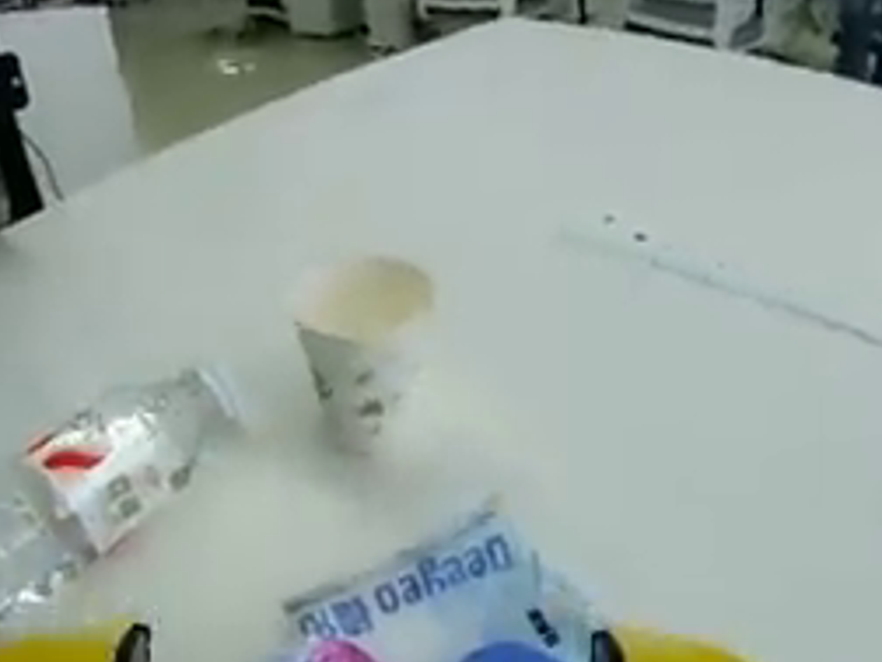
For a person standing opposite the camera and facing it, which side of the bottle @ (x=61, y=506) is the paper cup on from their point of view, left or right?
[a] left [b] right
[a]
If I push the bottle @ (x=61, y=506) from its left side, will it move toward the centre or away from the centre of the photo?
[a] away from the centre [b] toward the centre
[b]
